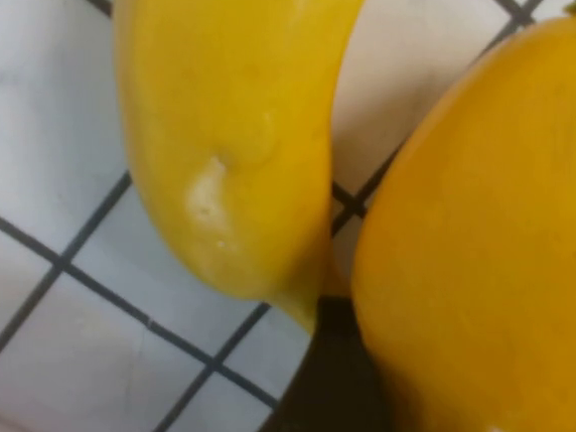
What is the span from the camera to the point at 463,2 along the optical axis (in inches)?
4.56

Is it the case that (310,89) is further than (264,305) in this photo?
No

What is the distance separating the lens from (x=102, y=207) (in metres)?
0.127

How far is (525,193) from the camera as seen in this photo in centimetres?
7.2

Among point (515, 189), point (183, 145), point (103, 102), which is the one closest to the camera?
point (515, 189)

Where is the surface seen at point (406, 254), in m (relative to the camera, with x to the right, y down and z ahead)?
(0.016, 0.005, 0.082)

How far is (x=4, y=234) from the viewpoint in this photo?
12.9cm

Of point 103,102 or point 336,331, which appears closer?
point 336,331

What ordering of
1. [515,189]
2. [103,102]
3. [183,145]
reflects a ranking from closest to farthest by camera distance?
[515,189], [183,145], [103,102]

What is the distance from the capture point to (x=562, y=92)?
7.2 cm

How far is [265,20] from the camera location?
0.278 feet

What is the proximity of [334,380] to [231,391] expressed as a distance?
2.69 inches

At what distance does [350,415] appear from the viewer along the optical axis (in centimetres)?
7.0

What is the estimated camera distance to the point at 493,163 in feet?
0.245

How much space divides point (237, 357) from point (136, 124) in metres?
0.066

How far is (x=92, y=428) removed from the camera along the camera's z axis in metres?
0.144

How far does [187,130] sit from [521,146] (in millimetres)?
47

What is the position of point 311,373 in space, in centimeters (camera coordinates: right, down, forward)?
(0.3, 2.1, 8.2)

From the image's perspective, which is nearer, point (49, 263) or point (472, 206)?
point (472, 206)

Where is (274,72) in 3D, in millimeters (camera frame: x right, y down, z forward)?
(-2, -21, 88)

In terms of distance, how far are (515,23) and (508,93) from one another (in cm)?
4.9

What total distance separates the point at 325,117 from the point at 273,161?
0.012m

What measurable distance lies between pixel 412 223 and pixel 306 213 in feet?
0.081
